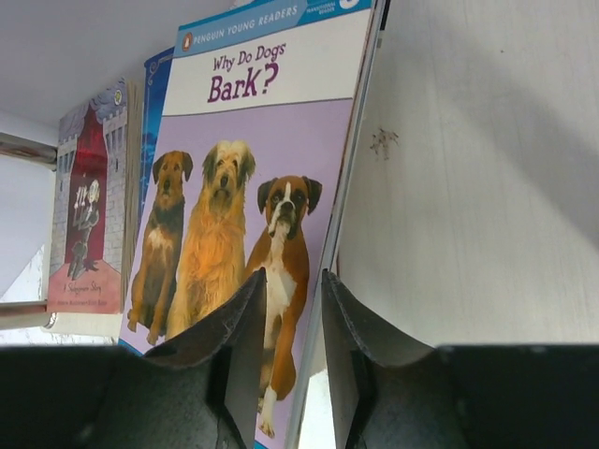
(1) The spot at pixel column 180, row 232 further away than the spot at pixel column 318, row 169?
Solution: yes
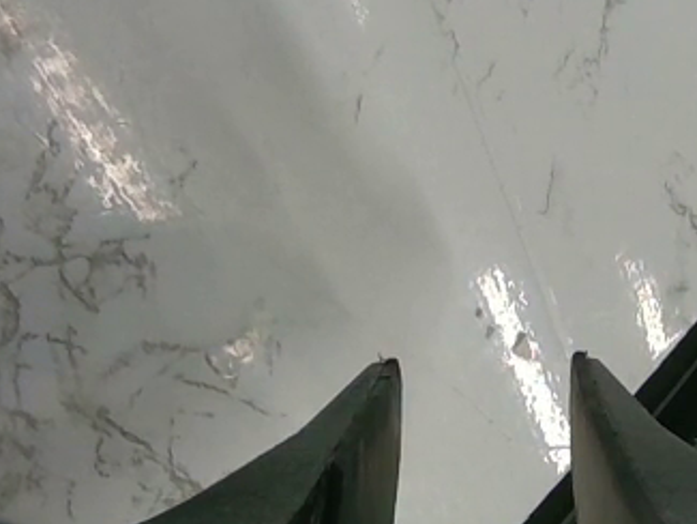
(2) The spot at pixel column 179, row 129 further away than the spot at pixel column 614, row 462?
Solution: yes
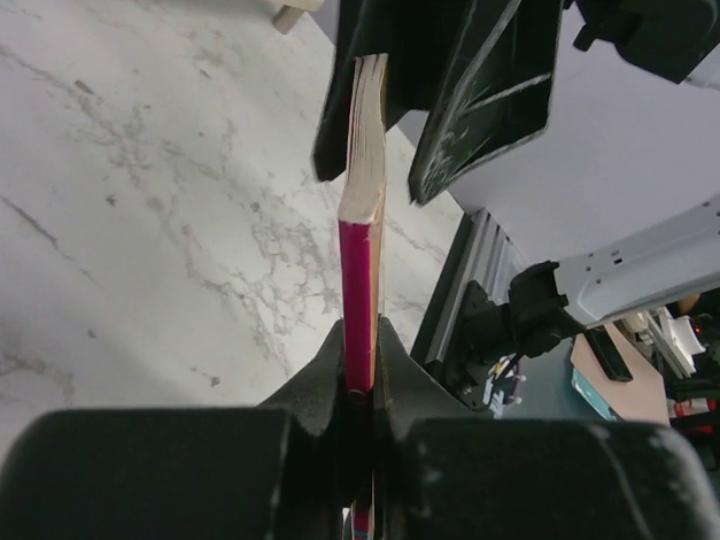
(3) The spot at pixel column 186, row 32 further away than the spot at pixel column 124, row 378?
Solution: yes
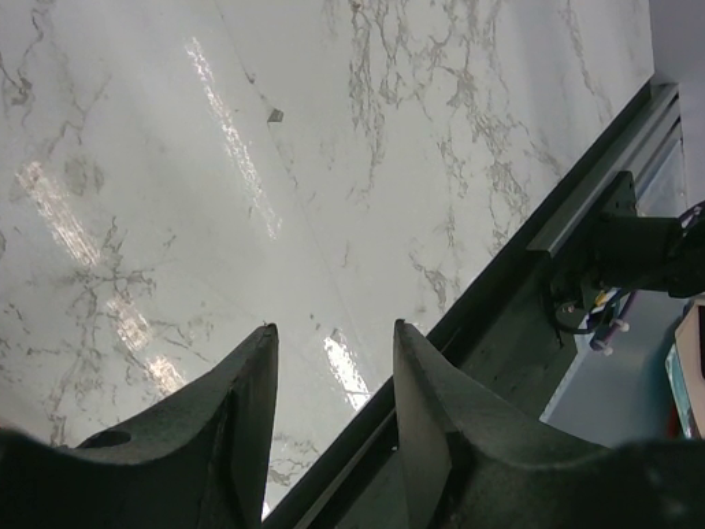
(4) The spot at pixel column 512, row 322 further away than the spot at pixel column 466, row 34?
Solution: yes
